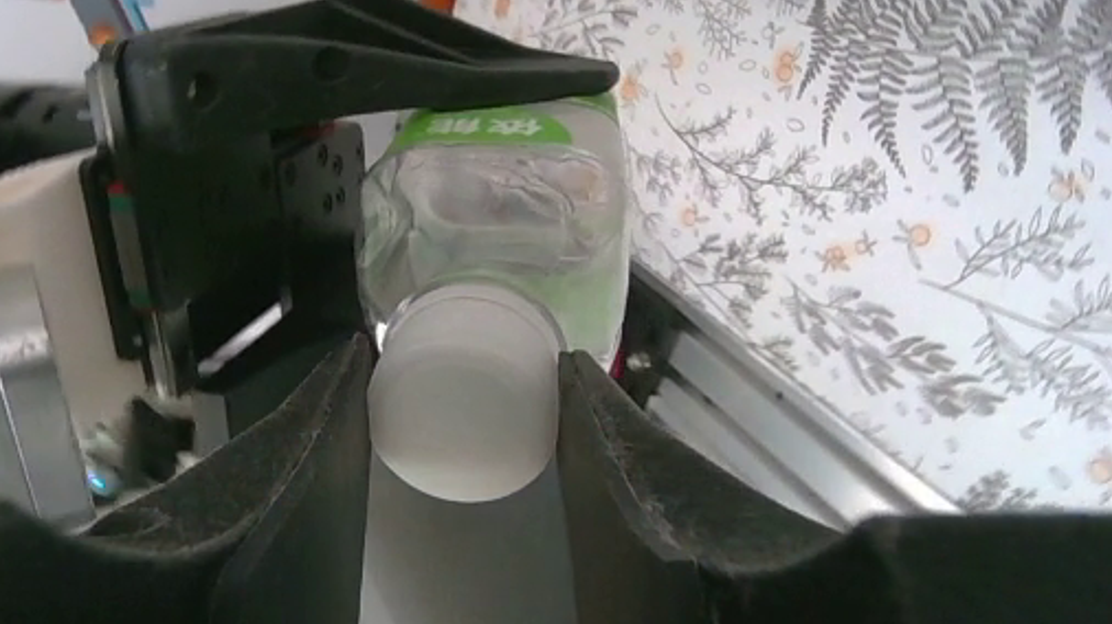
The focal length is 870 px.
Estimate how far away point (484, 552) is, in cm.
66.5
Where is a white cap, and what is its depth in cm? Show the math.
Position in the image: (462, 396)
Opposite edges: (458, 499), (470, 284)
Size in pixels = √((470 − 458)² + (499 − 284)²) = 215 px
Real size ≈ 3.6 cm
Distance = focal length × real size ÷ size in pixels = 870 × 3.6 ÷ 215 = 14.6 cm
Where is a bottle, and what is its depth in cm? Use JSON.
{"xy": [497, 242], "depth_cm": 18.1}
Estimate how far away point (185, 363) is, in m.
0.21
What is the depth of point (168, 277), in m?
0.19
